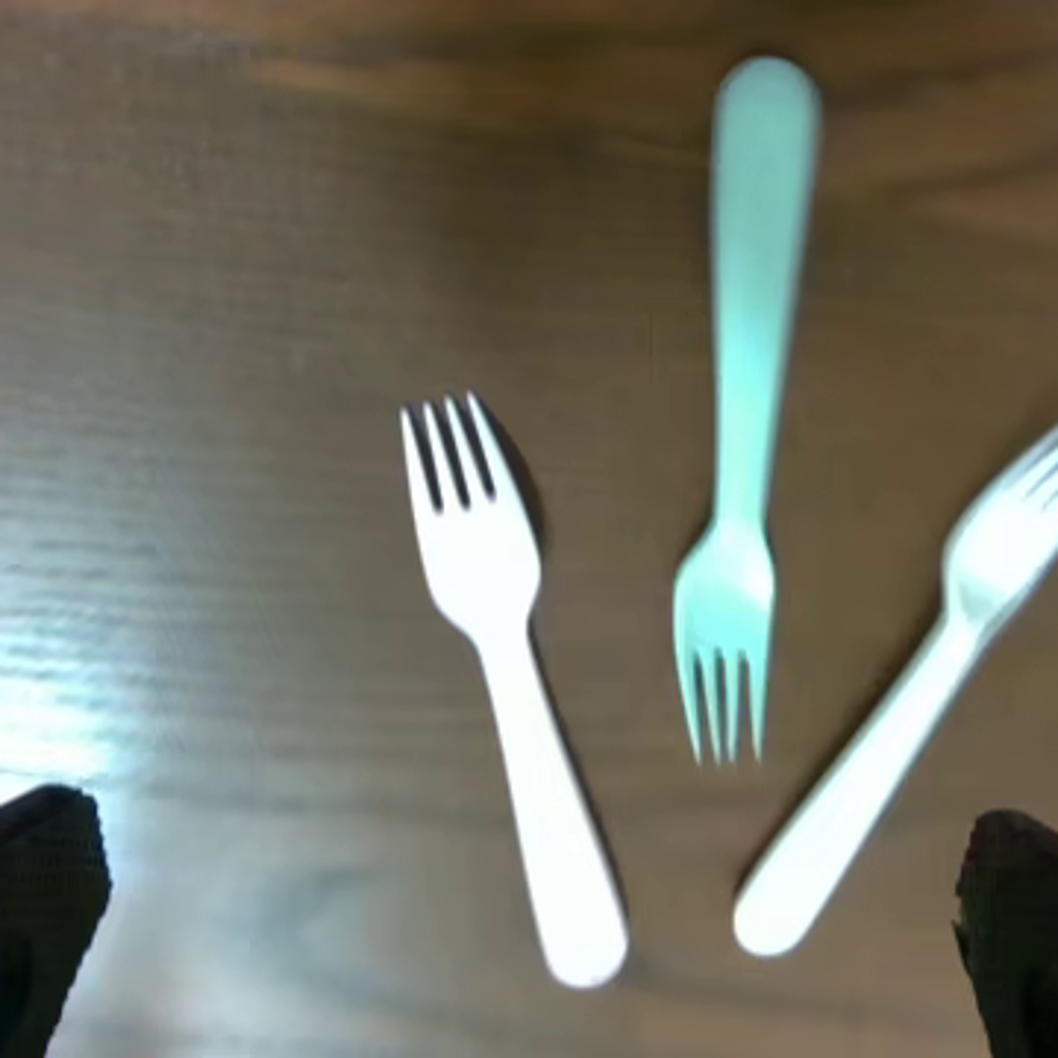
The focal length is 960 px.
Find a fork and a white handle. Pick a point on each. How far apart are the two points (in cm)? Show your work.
Fork: at (1038, 501), depth ≈ 24.5 cm
White handle: at (815, 847), depth ≈ 25.9 cm
Difference across the image ≈ 10.8 cm
Depth difference = 25.9 - 24.5 = 1.4 cm
Total distance = √(difference across the image² + depth difference²) = √(10.8² + 1.4²) = 10.9 cm
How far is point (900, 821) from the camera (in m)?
0.267
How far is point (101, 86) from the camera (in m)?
0.189
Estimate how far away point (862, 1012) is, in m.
0.282
